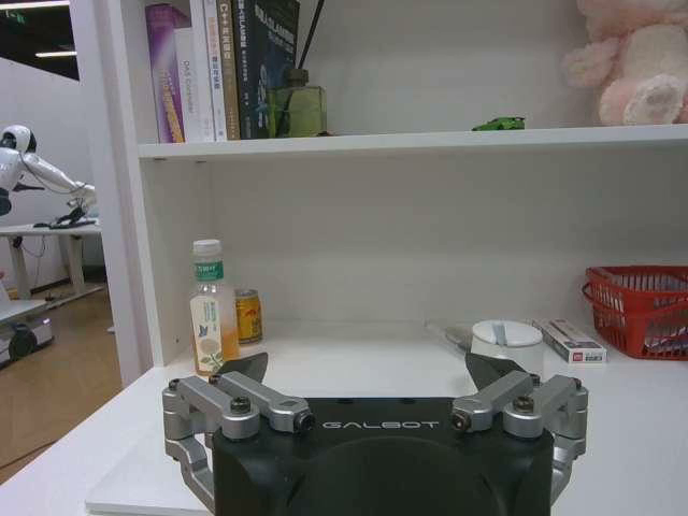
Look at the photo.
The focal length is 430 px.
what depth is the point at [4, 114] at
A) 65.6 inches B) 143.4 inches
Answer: B
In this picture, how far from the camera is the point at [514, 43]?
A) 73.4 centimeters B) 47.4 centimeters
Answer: A
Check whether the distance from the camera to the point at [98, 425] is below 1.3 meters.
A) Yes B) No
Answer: A
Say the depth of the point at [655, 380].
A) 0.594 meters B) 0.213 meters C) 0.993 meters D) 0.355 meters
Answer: A
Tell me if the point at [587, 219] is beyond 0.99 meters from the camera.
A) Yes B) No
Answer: B
